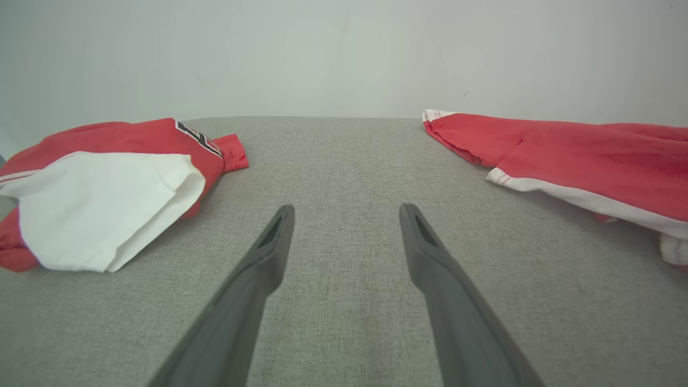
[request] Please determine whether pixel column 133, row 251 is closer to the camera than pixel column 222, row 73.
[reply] yes
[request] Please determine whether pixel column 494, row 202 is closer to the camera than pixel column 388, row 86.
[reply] yes
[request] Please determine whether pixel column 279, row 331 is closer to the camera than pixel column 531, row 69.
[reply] yes
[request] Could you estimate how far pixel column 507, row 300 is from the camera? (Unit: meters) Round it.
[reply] 0.18
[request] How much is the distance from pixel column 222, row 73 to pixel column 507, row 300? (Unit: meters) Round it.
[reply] 0.66
